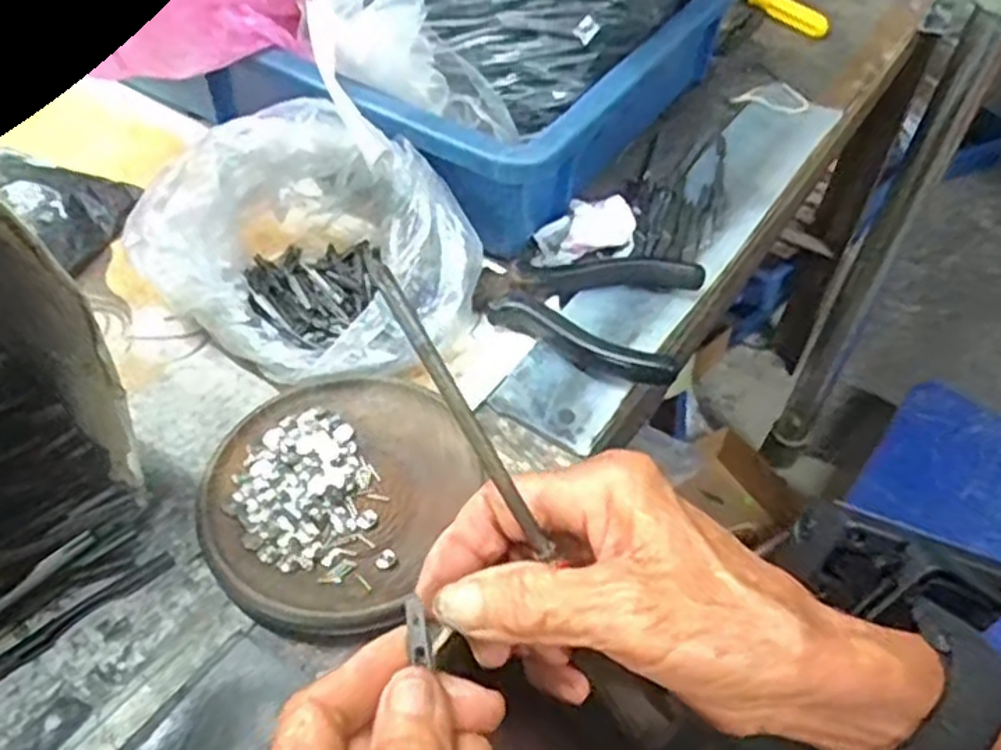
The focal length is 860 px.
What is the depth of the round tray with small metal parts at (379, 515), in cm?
34.4
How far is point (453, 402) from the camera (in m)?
0.233
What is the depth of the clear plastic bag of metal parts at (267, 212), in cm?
39.4
